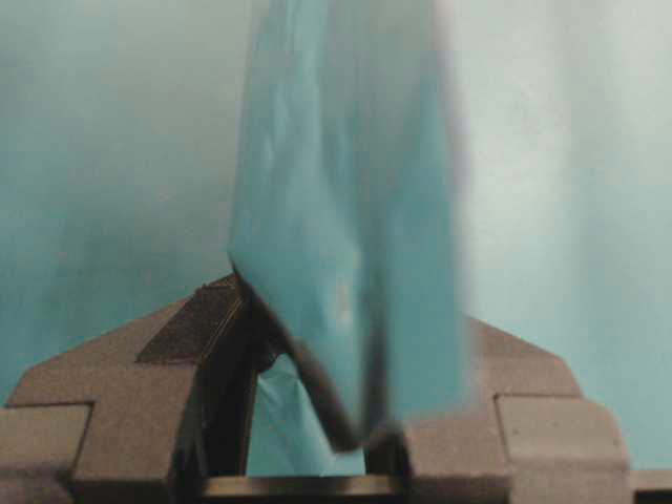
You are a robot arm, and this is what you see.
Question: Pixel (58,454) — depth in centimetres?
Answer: approximately 7.3cm

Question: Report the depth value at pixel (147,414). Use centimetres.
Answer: approximately 7.8cm

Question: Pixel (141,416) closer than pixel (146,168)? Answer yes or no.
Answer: yes

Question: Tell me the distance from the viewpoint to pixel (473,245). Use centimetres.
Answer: approximately 18.0cm

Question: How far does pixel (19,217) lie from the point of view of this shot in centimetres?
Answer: approximately 17.9cm

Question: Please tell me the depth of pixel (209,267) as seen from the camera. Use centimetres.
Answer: approximately 17.5cm

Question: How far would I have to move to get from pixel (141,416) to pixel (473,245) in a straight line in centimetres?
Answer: approximately 12.1cm

